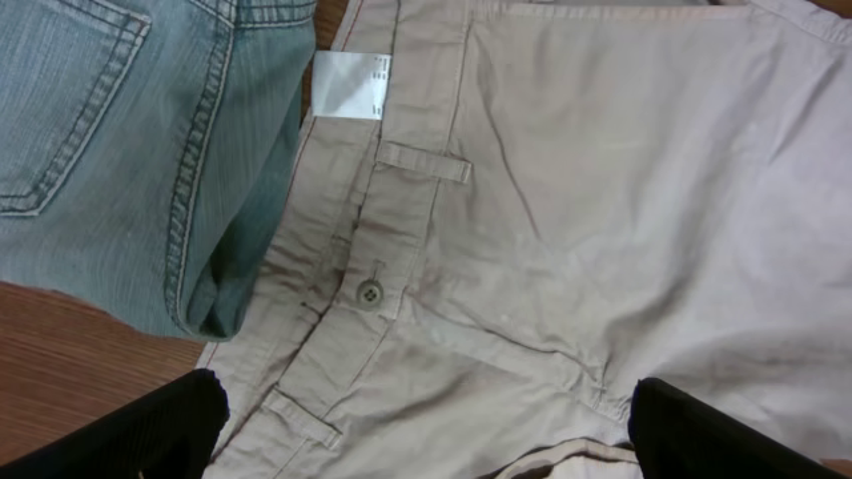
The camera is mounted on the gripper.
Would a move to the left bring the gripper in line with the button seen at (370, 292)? Yes.
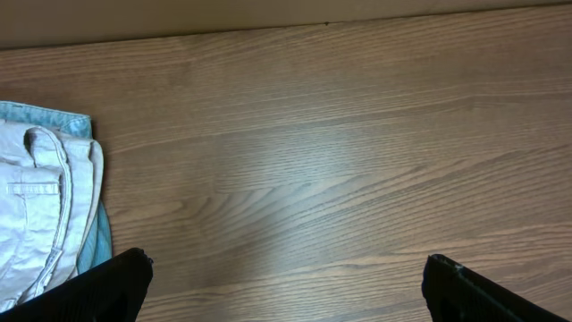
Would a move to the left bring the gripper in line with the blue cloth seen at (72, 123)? Yes.
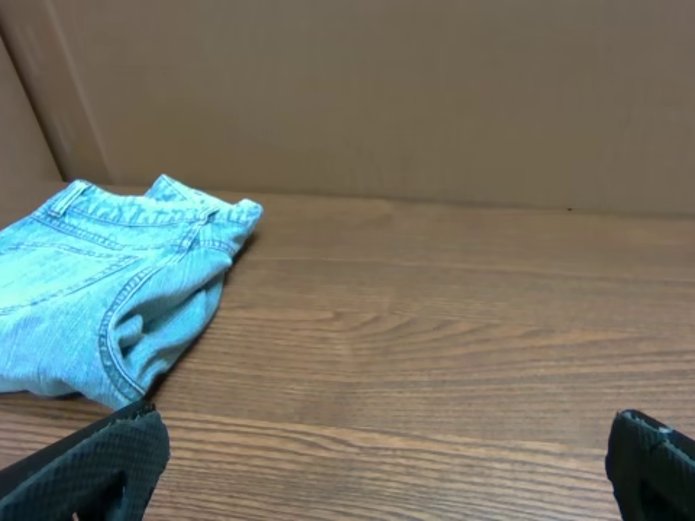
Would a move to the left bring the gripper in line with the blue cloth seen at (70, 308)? Yes.
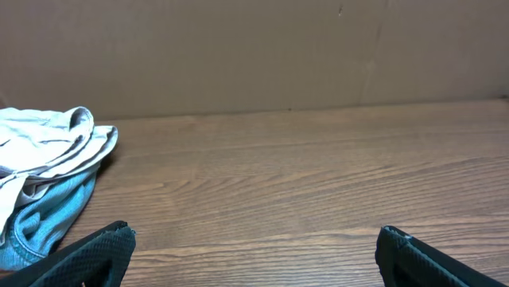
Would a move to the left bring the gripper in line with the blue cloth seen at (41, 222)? Yes.
